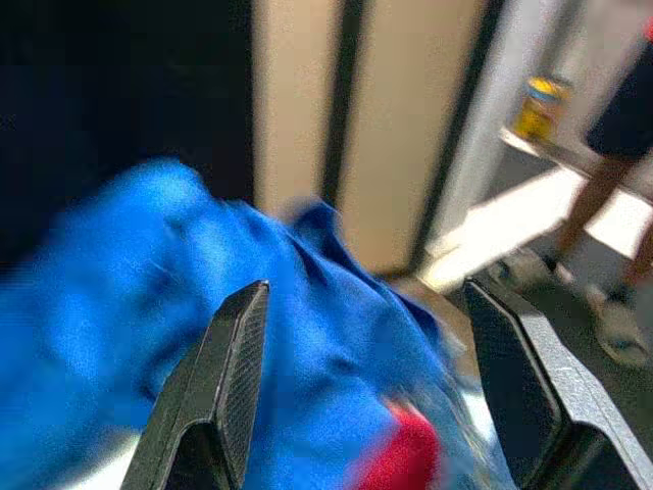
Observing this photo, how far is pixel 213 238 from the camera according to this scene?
6.71 inches

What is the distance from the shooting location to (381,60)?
74.1 centimetres

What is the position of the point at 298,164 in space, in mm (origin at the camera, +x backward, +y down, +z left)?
(-796, -146, 54)

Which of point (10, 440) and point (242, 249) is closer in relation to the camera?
point (10, 440)

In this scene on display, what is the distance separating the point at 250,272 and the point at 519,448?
0.12 m

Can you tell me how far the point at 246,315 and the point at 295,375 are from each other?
65 mm

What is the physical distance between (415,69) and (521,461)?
82.1cm

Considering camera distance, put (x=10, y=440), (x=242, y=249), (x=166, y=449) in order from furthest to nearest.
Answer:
(x=242, y=249) > (x=10, y=440) > (x=166, y=449)

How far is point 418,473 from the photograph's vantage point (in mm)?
181

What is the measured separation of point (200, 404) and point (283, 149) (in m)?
0.72

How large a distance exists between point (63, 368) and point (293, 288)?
82 millimetres

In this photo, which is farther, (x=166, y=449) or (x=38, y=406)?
(x=38, y=406)

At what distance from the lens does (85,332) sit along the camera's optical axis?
12.7 centimetres

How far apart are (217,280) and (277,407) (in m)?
0.05

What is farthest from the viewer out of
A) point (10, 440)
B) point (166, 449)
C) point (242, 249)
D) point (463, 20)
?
point (463, 20)

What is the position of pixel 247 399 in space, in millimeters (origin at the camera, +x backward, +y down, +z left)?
(-84, 33, 16)

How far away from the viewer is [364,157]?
33.21 inches

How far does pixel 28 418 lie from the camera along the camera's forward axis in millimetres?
121

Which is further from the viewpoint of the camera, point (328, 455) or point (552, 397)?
point (328, 455)

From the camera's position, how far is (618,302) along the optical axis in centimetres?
107.5

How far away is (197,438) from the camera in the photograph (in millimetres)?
66

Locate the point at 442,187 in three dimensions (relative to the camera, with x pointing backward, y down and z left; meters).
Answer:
(-1.010, -0.130, -0.288)

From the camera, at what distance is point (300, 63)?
0.67 meters
